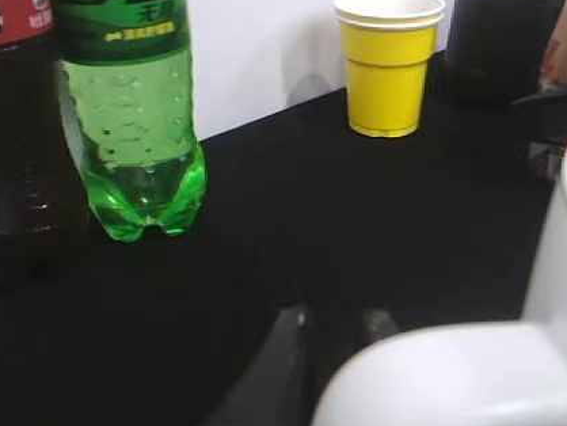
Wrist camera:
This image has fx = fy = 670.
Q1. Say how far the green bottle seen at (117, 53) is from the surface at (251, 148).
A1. 0.15 m

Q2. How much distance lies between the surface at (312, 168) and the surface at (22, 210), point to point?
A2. 0.17 m

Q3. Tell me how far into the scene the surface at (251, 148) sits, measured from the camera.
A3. 0.43 m

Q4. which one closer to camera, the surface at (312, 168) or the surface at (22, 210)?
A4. The surface at (22, 210)

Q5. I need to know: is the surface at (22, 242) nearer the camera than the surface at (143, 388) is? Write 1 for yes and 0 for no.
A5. 0

